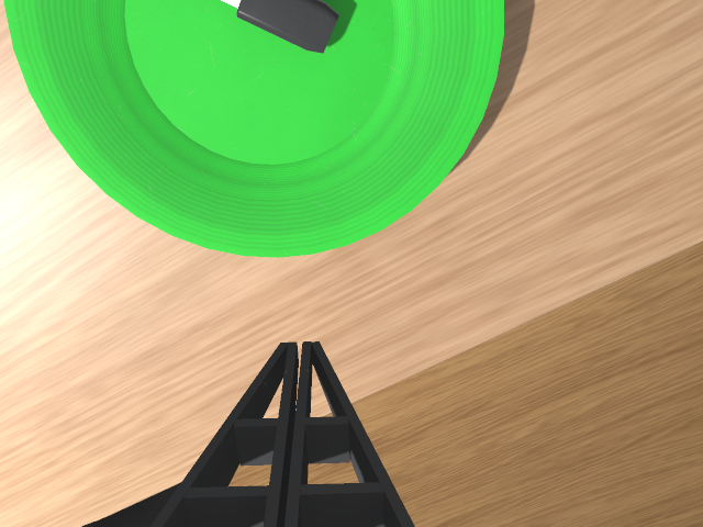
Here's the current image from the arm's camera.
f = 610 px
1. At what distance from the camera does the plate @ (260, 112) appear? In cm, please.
From where the picture was taken, the plate @ (260, 112) is about 24.9 centimetres away.
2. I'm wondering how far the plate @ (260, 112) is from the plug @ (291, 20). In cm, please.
Measured in 3D, the distance from the plug @ (291, 20) to the plate @ (260, 112) is 4.0 centimetres.
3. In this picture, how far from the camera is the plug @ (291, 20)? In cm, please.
From where the picture was taken, the plug @ (291, 20) is about 22.3 centimetres away.
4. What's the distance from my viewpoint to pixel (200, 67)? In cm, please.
Looking through the camera, pixel (200, 67) is about 24.1 centimetres away.
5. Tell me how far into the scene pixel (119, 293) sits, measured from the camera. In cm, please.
The range from the camera to pixel (119, 293) is 29.7 centimetres.
